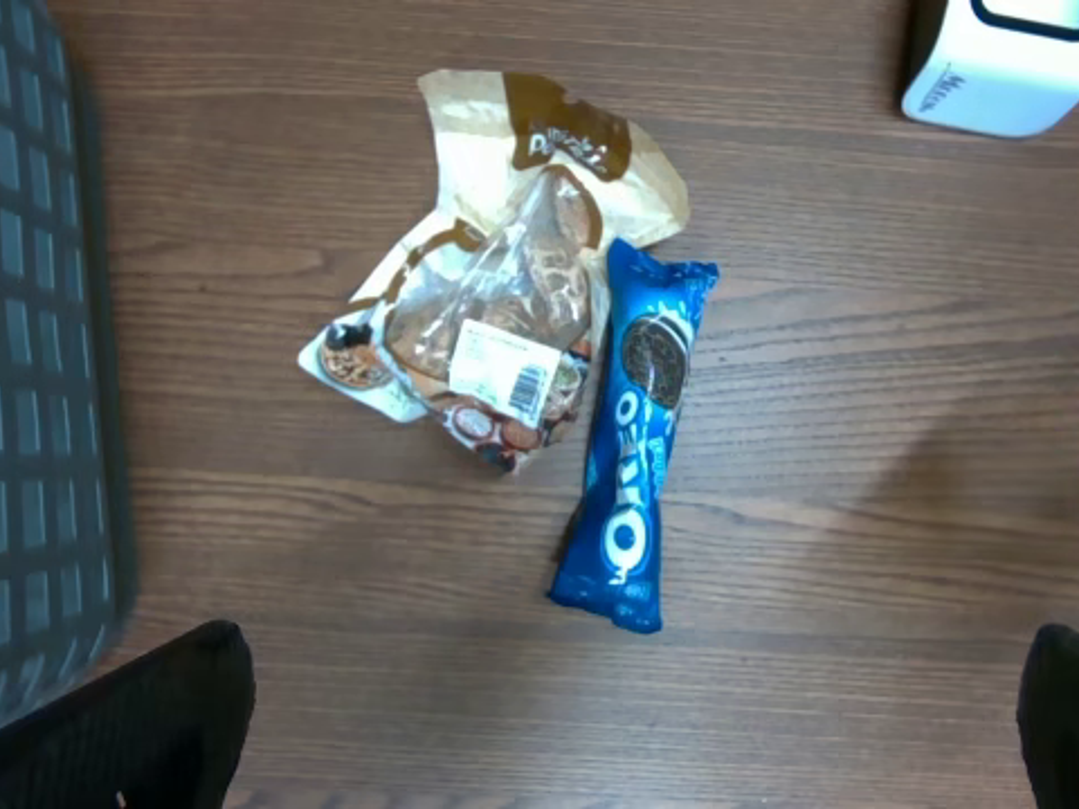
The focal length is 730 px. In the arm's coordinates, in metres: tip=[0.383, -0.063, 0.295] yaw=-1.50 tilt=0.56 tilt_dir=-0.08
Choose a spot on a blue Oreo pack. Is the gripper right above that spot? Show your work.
Blue Oreo pack: pixel (610, 571)
Where the gripper would land: (572, 520)
Gap right in the picture ≈ 0.018 m
Gap up in the picture ≈ -0.022 m
Picture right, in the arm's axes = (cos(yaw), sin(yaw)) = (cos(-1.50), sin(-1.50)) = (0.071, -0.997)
Picture up, in the arm's axes = (-sin(yaw), cos(yaw)) = (0.997, 0.071)
Move = gap right * picture right + gap up * picture up = 0.018 * (0.071, -0.997) + (-0.022) * (0.997, 0.071) = (-0.021, -0.020) m
New position = tip + move = (0.383, -0.063) + (-0.021, -0.020) = (0.362, -0.083) m
Length of the move = sqrt((-0.021)^2 + (-0.020)^2) = 0.029 m
Lined up (within 0.02 m)? 0.029 >= 0.02, so no
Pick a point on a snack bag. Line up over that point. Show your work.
Snack bag: pixel (466, 335)
Where the gripper would land: (572, 520)
Gap right in the picture ≈ -0.053 m
Gap up in the picture ≈ 0.090 m
Picture right, in the arm's axes = (cos(yaw), sin(yaw)) = (cos(-1.50), sin(-1.50)) = (0.071, -0.997)
Picture up, in the arm's axes = (-sin(yaw), cos(yaw)) = (0.997, 0.071)
Move = gap right * picture right + gap up * picture up = -0.053 * (0.071, -0.997) + 0.090 * (0.997, 0.071) = (0.086, 0.059) m
New position = tip + move = (0.383, -0.063) + (0.086, 0.059) = (0.469, -0.004) m
Length of the move = sqrt(0.086^2 + 0.059^2) = 0.104 m
Lined up before the move (within 0.02 m)? 0.104 >= 0.02, so no
